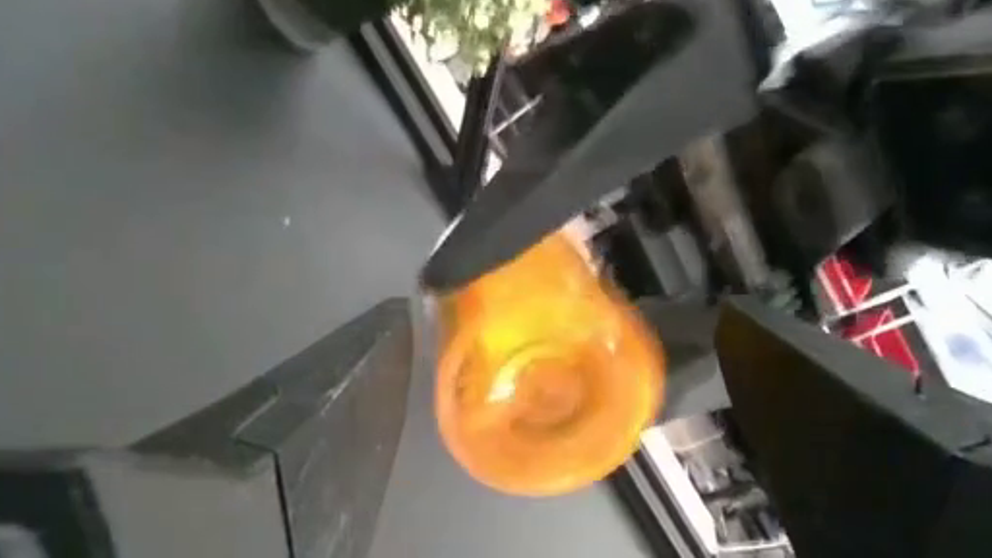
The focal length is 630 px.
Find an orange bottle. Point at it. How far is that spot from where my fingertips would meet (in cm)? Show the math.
Where the fingertips would meet: at (564, 318), depth ~ 10.9 cm
Orange bottle: at (549, 371), depth ~ 11.2 cm
Forward = object depth - fingertip depth = 11.2 - 10.9 = 0.3 cm
Right of the fingertips ~ -0.2 cm
Down from the fingertips ~ 1.0 cm
Distance = sqrt(forward**2 + right**2 + down**2) = sqrt(0.3**2 + (-0.2)**2 + 1.0**2) = 1.1 cm
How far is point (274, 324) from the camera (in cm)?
29.7
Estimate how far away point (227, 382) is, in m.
0.258
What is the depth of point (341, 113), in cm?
44.2
